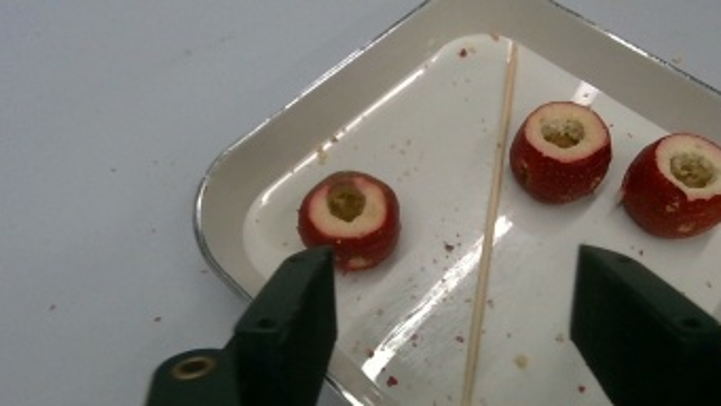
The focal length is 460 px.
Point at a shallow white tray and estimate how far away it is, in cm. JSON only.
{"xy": [394, 119], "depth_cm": 16.4}
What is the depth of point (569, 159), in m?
0.13
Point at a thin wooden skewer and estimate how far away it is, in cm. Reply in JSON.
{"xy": [478, 305], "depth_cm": 13.4}
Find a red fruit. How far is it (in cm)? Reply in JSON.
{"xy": [347, 216], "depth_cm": 12.9}
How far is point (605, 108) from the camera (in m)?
0.17
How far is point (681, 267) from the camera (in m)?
0.14
